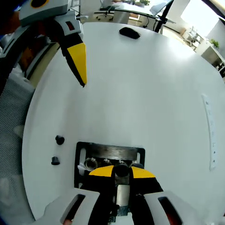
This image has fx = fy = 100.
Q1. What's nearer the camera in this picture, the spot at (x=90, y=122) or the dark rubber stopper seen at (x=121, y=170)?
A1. the dark rubber stopper seen at (x=121, y=170)

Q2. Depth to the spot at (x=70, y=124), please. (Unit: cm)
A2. It's roughly 19.4 cm from the lens.

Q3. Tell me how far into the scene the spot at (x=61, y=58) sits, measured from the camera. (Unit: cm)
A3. Roughly 26.2 cm.

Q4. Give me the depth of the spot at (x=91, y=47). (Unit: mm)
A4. 289 mm, roughly.

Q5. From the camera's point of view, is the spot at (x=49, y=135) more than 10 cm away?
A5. yes

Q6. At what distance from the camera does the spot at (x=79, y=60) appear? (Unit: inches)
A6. It's about 3.5 in away.

